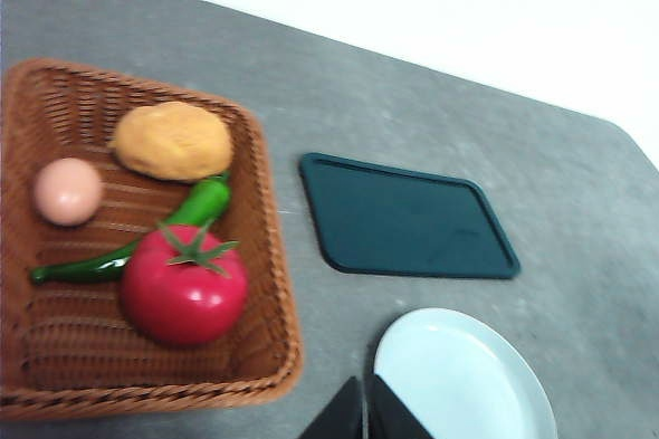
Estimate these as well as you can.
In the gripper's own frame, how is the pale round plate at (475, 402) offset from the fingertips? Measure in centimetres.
right: 10.0 cm; down: 20.9 cm; forward: 29.1 cm
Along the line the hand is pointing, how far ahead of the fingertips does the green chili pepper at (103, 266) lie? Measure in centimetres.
around 22.7 cm
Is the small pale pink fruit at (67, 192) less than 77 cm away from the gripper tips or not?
yes
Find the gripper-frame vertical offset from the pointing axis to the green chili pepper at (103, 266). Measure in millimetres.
down: 51 mm
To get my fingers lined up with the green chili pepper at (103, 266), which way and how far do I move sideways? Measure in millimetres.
left: 183 mm
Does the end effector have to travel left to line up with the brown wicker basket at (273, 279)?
yes
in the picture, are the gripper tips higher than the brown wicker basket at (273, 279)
no
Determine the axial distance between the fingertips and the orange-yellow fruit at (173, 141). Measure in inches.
around 12.2 in
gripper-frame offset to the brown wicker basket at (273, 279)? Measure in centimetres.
left: 7.0 cm; down: 6.8 cm; forward: 24.4 cm
